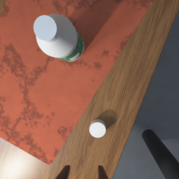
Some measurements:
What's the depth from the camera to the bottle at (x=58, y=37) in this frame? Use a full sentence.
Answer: Relative to the camera, the bottle at (x=58, y=37) sits at a depth of 21.8 cm.
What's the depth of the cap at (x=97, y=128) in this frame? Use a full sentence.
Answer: Relative to the camera, the cap at (x=97, y=128) sits at a depth of 33.3 cm.
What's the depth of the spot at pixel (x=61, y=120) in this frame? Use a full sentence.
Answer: Relative to the camera, the spot at pixel (x=61, y=120) sits at a depth of 36.3 cm.
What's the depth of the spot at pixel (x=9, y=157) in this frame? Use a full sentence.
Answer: Relative to the camera, the spot at pixel (x=9, y=157) sits at a depth of 39.0 cm.
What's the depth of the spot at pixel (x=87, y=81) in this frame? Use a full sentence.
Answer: Relative to the camera, the spot at pixel (x=87, y=81) sits at a depth of 34.6 cm.
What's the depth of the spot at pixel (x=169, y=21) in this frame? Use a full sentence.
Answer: Relative to the camera, the spot at pixel (x=169, y=21) sits at a depth of 31.6 cm.
